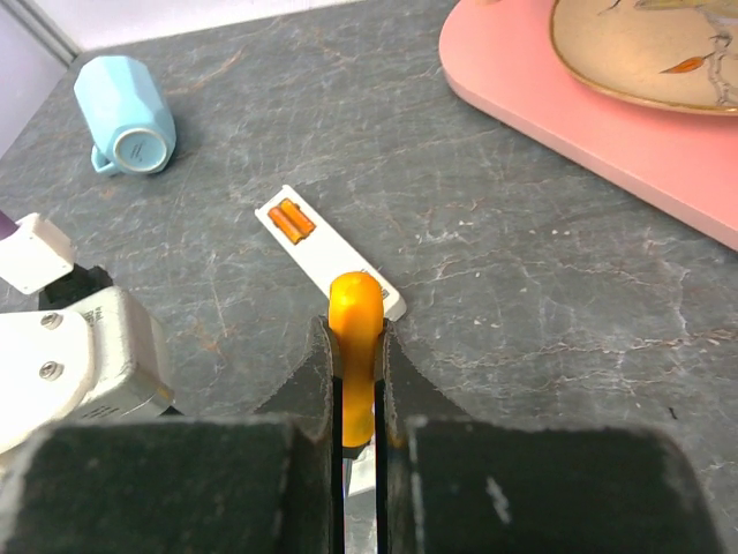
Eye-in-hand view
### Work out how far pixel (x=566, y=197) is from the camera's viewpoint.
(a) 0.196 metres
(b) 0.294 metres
b

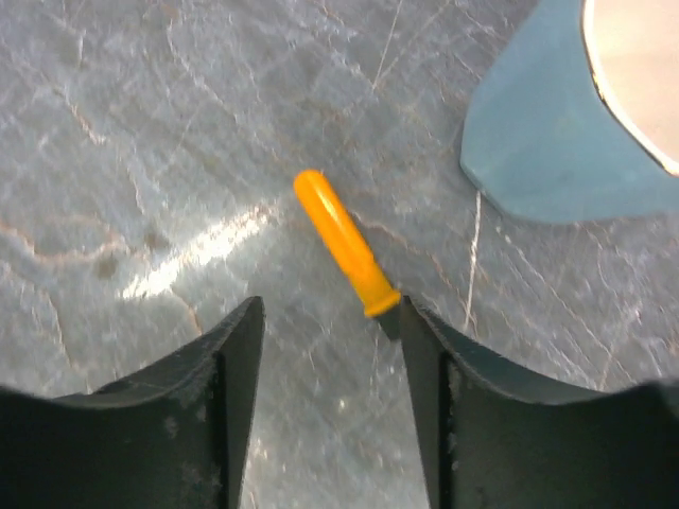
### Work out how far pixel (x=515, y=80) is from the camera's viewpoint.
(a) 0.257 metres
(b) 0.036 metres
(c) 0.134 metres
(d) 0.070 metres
c

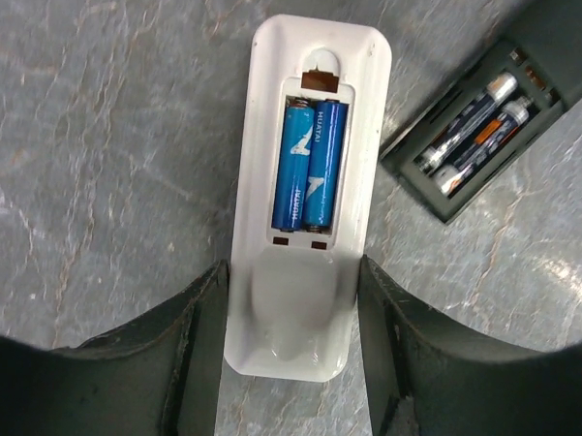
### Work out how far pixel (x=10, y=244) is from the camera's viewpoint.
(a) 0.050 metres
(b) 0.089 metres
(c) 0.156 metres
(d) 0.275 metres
c

